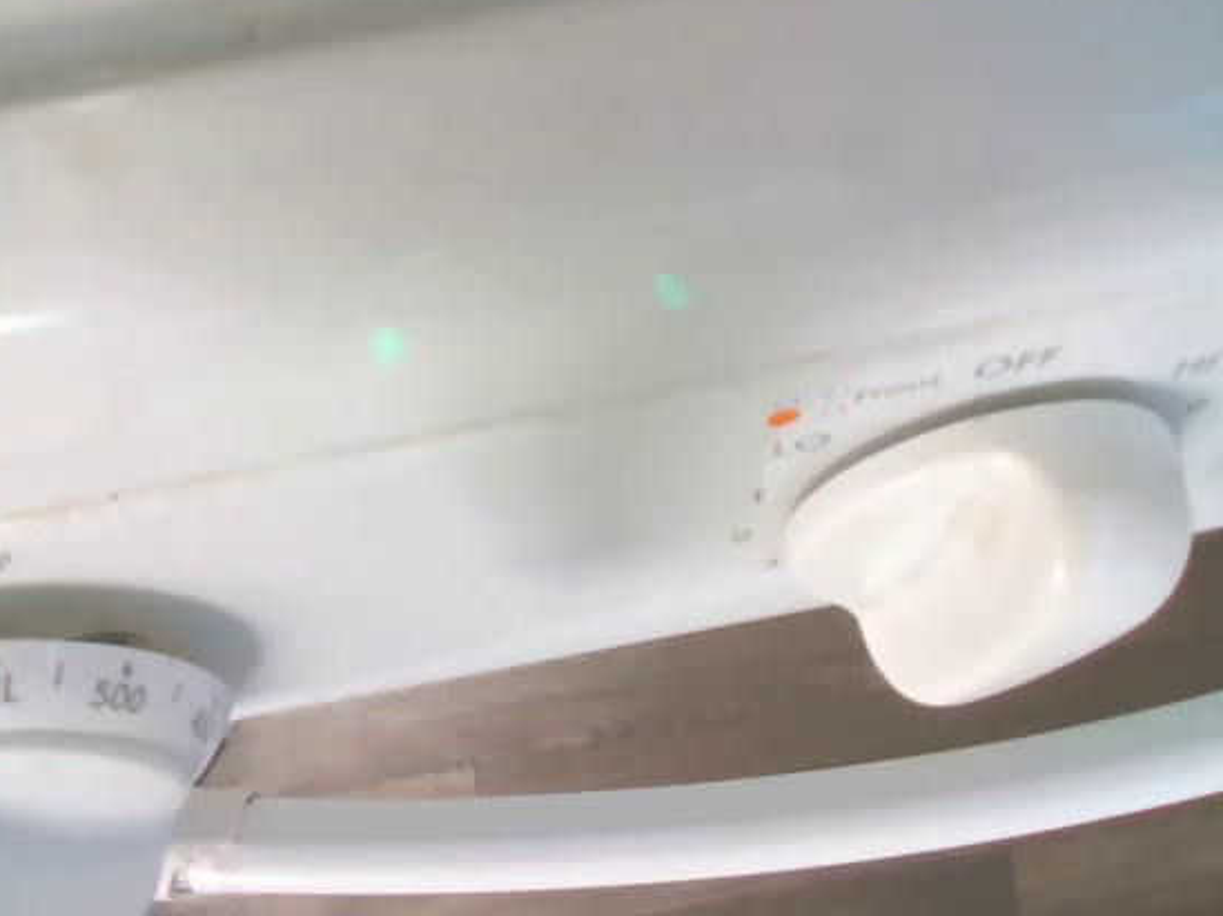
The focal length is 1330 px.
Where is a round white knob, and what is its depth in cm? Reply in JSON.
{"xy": [992, 544], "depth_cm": 15.4}
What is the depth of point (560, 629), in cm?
20.3
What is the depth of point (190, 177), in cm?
11.8
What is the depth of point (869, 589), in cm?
17.8
